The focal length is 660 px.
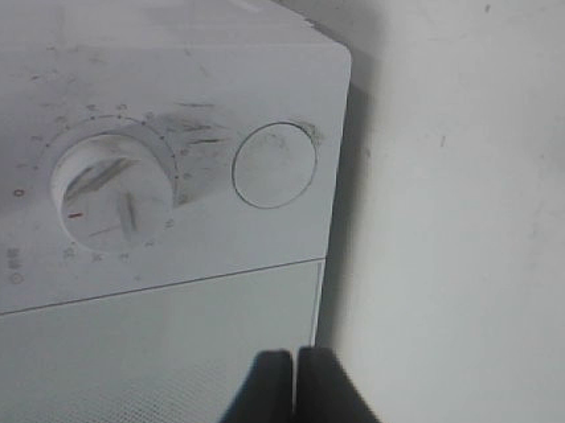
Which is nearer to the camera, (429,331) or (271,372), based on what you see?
(271,372)

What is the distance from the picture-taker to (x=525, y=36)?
0.196 meters

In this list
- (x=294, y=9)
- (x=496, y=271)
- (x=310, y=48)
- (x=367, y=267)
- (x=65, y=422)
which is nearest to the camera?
(x=496, y=271)

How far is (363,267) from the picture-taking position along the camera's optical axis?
0.293 m

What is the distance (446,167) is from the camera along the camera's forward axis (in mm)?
235

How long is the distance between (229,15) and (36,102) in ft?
0.320

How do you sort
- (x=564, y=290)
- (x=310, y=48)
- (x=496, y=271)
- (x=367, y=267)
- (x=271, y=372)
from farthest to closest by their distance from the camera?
1. (x=367, y=267)
2. (x=310, y=48)
3. (x=496, y=271)
4. (x=564, y=290)
5. (x=271, y=372)

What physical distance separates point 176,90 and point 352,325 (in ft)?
0.466

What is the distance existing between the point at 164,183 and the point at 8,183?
0.049 m

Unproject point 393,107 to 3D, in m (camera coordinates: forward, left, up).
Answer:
(0.260, -0.044, 0.041)

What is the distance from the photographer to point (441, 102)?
0.234m

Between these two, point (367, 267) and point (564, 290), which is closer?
point (564, 290)

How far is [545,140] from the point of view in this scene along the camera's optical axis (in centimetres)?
19.3

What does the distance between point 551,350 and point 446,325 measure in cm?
4.9

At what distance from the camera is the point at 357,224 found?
0.294 meters

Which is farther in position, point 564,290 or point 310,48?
point 310,48

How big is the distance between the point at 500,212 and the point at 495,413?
0.227 ft

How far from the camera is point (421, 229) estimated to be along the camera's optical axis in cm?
25.1

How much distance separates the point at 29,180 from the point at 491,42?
15.4 cm

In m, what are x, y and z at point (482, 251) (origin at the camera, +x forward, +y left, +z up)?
(0.222, -0.067, -0.014)

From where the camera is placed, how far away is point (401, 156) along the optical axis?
259 millimetres

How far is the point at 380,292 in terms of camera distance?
11.13 inches

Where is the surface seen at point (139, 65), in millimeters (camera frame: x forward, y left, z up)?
(216, 46, 47)
